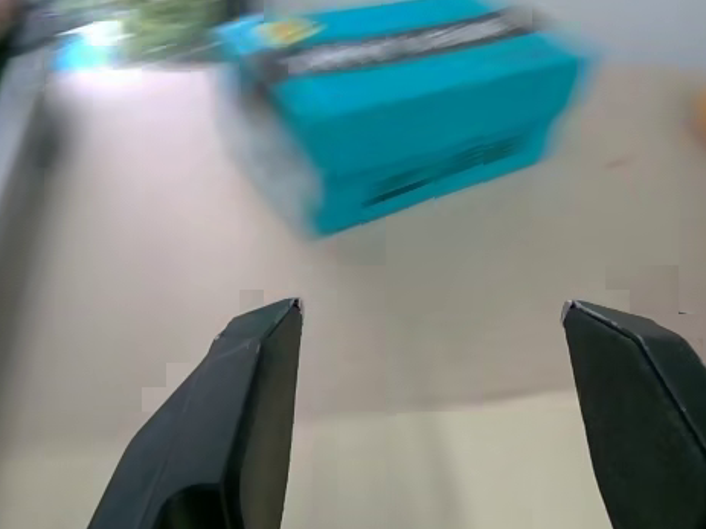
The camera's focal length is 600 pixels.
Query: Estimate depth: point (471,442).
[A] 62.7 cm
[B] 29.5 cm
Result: B
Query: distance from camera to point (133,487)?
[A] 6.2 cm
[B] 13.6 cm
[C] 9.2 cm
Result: A
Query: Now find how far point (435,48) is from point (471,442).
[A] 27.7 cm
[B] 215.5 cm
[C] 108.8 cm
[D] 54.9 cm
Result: A
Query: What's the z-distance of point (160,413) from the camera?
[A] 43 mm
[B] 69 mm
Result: B
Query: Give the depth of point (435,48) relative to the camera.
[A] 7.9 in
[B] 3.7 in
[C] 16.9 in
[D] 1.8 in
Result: C
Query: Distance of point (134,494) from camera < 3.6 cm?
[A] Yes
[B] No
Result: B
